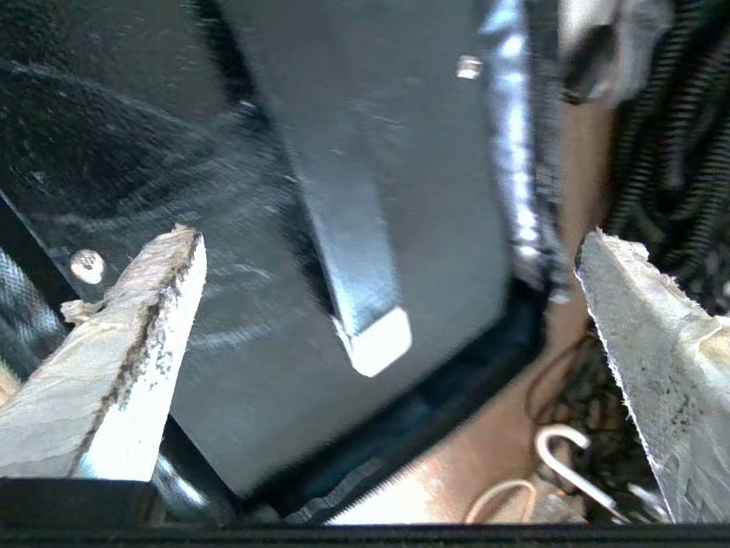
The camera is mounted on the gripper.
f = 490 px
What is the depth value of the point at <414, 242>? Approximately 208 millimeters.
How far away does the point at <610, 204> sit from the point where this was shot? Approximately 519 millimeters.
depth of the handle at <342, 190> Approximately 166 millimeters.
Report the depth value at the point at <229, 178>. Approximately 151 millimeters.
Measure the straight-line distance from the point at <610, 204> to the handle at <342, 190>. Approximately 444 millimeters.
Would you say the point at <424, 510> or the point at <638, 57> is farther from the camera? The point at <424, 510>.
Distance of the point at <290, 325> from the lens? Approximately 186 millimeters.
